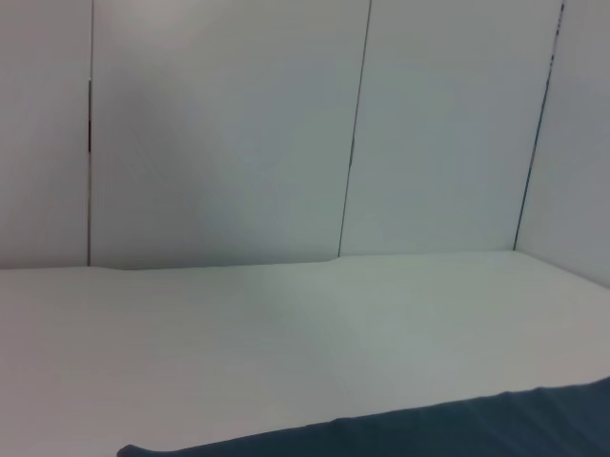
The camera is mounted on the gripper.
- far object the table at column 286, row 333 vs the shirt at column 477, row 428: The table
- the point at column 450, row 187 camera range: 103cm
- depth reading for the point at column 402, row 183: 98cm
